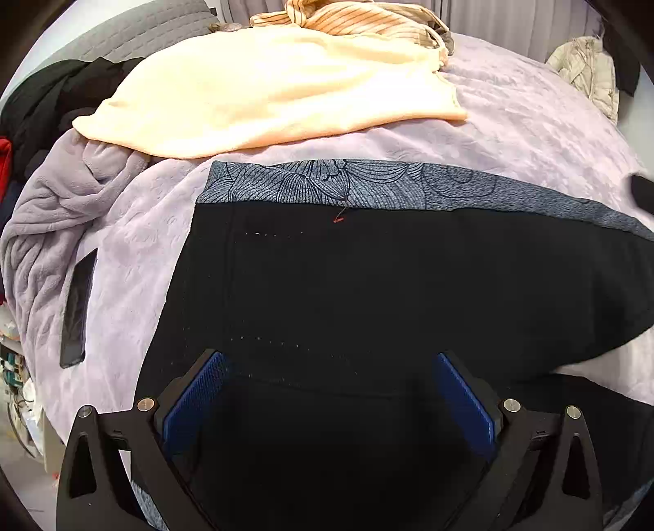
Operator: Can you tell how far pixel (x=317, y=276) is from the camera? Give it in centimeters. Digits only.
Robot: 16.5
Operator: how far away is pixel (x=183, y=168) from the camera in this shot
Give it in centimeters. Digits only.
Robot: 23.7
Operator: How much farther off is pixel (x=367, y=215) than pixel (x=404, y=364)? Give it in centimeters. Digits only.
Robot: 4.9
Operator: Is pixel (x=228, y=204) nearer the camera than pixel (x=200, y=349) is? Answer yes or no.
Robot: No.
